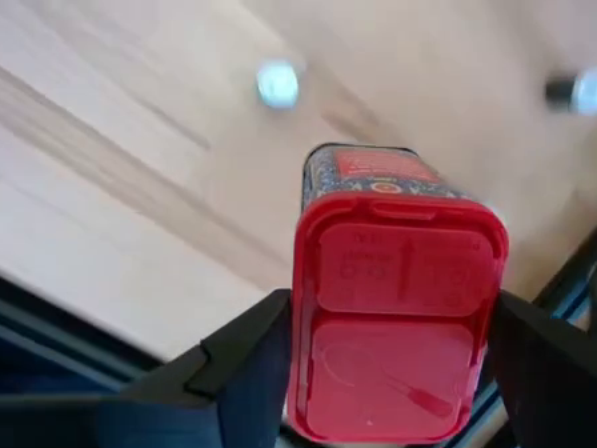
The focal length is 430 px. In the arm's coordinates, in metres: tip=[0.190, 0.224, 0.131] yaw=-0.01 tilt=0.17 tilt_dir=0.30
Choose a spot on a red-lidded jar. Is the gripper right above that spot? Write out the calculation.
Red-lidded jar: at (395, 306)
Where the gripper would land: (394, 310)
Gap right in the image ≈ -0.002 m
Gap up in the image ≈ 0.006 m
Image right, in the arm's axes = (cos(yaw), sin(yaw)) = (cos(-0.01), sin(-0.01)) = (1.000, -0.010)
Image up, in the arm's axes = (-sin(yaw), cos(yaw)) = (0.010, 1.000)
Move = gap right × image right + gap up × image up = -0.002 × (1.000, -0.010) + 0.006 × (0.010, 1.000) = (-0.002, 0.006) m
Target = tip + move = (0.190, 0.224) + (-0.002, 0.006) = (0.188, 0.230) m
Length of the move = √((-0.002)² + 0.006²) = 0.006 m
Lined up (within 0.02 m)? 0.006 < 0.02, so yes
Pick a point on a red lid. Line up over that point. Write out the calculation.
Red lid: at (308, 347)
Where the gripper would land: (394, 310)
Gap right in the image ≈ -0.022 m
Gap up in the image ≈ -0.004 m
Image right, in the arm's axes = (cos(yaw), sin(yaw)) = (cos(-0.01), sin(-0.01)) = (1.000, -0.010)
Image up, in the arm's axes = (-sin(yaw), cos(yaw)) = (0.010, 1.000)
Move = gap right × image right + gap up × image up = -0.022 × (1.000, -0.010) + (-0.004) × (0.010, 1.000) = (-0.022, -0.004) m
Target = tip + move = (0.190, 0.224) + (-0.022, -0.004) = (0.168, 0.220) m
Length of the move = √((-0.022)² + (-0.004)²) = 0.022 m
Already lined up (within 0.02 m)? 0.022 ≥ 0.02, so no
